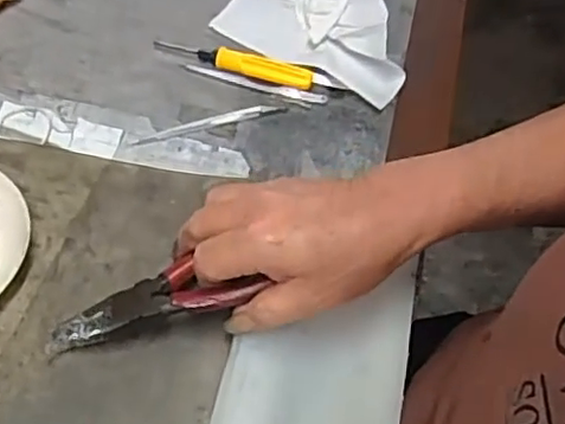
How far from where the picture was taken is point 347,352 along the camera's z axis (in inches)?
14.67

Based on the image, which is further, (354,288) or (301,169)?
(301,169)

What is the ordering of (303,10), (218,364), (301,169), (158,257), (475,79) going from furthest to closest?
(475,79), (303,10), (301,169), (158,257), (218,364)

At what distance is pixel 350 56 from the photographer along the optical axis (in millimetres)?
506

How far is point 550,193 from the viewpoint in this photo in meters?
0.357

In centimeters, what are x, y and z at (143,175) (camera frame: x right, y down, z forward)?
(-8.8, -2.3, 44.1)

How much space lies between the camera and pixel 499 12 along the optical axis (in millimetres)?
1475

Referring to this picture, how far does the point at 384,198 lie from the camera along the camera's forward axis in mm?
341

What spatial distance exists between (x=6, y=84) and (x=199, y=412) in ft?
0.887

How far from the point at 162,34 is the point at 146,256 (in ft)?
0.608

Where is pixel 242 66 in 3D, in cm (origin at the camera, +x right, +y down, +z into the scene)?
(-2.8, -10.1, 49.4)

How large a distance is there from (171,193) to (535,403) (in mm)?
252

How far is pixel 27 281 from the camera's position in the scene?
39.8 centimetres

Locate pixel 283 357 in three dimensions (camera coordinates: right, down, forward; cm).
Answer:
(0.0, 7.7, 37.1)

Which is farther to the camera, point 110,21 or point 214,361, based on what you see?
point 110,21

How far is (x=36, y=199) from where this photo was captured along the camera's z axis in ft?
1.406

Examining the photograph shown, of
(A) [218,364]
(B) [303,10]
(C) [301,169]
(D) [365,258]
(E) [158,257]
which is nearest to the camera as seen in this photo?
(D) [365,258]

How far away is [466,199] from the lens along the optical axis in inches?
13.67

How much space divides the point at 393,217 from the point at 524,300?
0.069m

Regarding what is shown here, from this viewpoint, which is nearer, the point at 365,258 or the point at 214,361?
the point at 365,258

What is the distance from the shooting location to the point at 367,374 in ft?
1.207

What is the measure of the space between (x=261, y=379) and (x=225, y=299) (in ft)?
0.151

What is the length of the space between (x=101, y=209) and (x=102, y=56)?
140 millimetres
